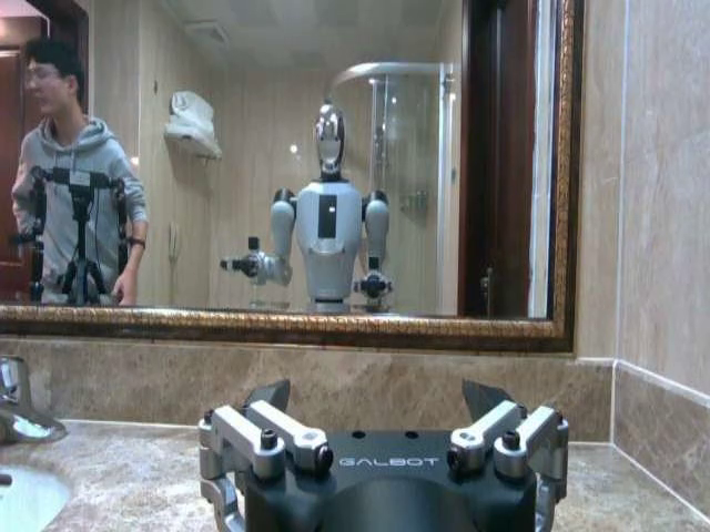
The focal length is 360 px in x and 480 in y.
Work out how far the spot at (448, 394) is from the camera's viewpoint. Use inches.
27.7in.

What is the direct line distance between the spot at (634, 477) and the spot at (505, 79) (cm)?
133.0cm.

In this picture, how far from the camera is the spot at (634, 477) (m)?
0.592m.

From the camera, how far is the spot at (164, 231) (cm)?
238.3cm.

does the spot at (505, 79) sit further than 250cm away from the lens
No.

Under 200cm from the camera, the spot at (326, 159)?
Yes.

